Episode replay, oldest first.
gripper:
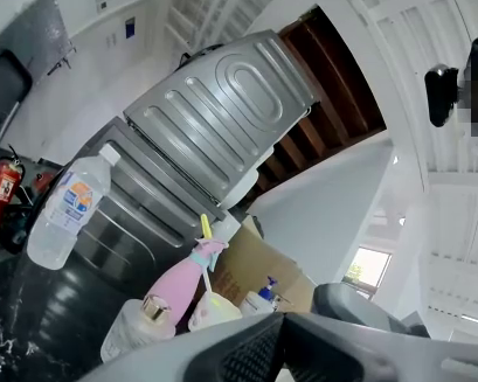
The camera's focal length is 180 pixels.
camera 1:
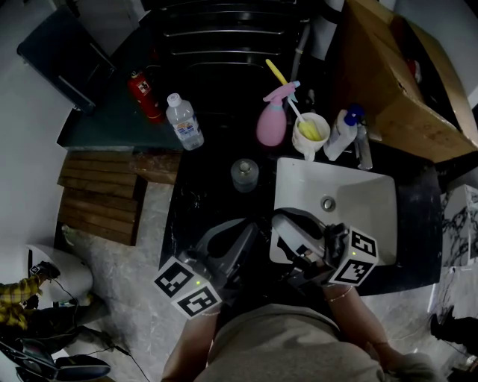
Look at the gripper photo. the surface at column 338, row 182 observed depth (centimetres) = 161
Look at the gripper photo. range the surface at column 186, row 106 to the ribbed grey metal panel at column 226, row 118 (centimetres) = 16
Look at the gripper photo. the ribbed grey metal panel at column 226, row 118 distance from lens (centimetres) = 73
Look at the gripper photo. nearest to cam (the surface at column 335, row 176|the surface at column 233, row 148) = surface at column 233, row 148
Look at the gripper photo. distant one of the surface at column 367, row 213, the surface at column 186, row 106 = surface at column 367, row 213
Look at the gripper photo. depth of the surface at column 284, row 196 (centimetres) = 221
